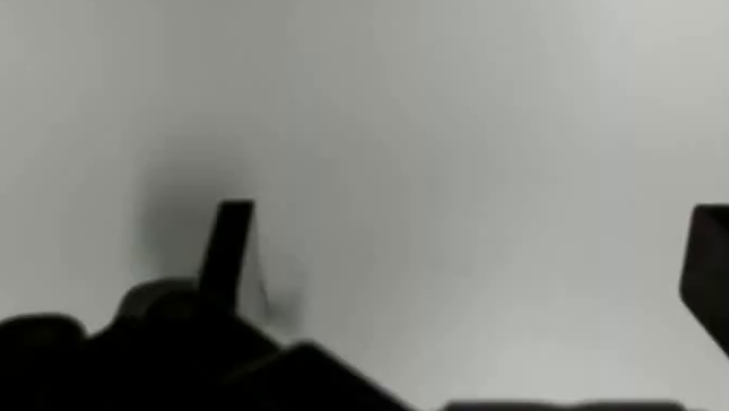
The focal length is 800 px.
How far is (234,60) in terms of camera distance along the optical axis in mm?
536

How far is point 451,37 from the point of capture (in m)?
0.515

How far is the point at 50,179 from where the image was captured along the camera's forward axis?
575mm

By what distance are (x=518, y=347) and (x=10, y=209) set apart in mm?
381

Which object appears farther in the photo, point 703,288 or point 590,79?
point 590,79

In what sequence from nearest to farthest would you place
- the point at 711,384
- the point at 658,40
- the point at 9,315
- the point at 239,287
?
the point at 239,287 < the point at 658,40 < the point at 711,384 < the point at 9,315

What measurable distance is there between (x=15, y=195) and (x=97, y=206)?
64 mm

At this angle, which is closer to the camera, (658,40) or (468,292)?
(658,40)

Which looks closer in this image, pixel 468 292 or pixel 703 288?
pixel 703 288

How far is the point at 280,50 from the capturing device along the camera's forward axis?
53.1cm

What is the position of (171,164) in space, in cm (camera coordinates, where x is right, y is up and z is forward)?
(-13.7, 3.0, 56.1)

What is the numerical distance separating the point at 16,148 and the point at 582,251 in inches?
15.97

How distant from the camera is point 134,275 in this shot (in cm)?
58.7

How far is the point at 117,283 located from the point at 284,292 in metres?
0.127

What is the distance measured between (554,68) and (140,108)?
11.14 inches

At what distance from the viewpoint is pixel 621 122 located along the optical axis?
1.697 ft

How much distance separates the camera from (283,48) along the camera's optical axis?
20.86 inches

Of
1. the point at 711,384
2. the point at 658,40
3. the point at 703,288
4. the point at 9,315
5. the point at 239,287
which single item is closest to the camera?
the point at 239,287

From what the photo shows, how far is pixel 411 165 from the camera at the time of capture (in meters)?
0.541

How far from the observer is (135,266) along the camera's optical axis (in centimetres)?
58.5

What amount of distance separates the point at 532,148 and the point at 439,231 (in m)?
0.084

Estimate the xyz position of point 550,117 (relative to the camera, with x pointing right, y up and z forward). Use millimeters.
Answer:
(120, 58, 522)

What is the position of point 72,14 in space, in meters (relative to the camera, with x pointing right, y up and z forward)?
(-0.204, 0.133, 0.541)
